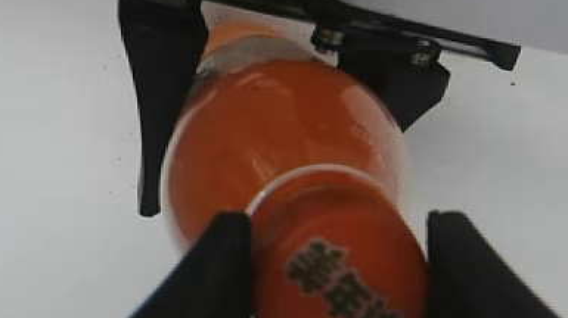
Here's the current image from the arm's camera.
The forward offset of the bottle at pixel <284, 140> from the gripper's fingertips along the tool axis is 0.028 m.
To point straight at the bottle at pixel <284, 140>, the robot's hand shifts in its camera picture up.
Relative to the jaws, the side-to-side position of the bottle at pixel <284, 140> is 0.011 m to the left.
